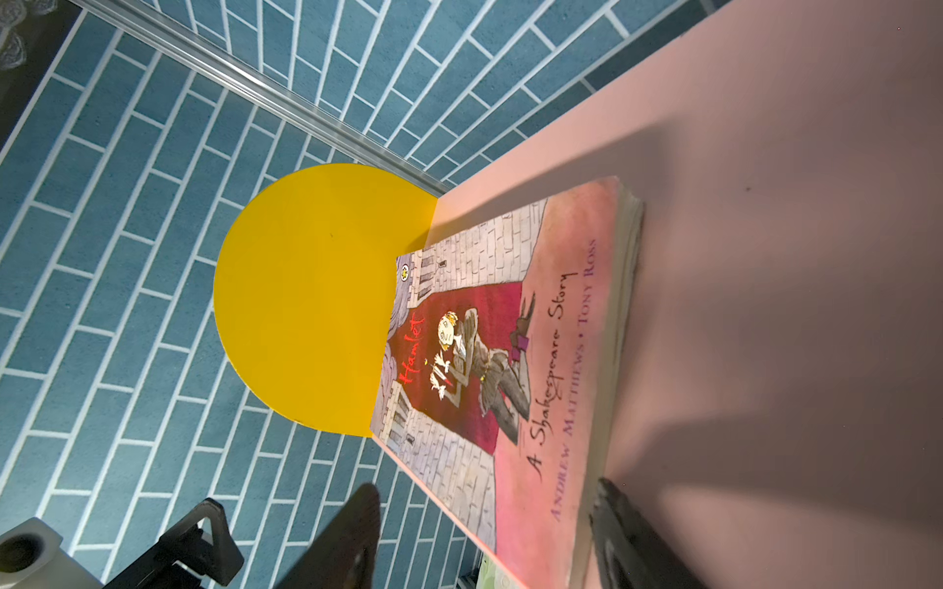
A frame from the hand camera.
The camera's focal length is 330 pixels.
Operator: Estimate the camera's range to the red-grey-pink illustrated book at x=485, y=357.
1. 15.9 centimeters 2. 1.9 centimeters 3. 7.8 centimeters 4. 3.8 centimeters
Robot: 1. 15.9 centimeters
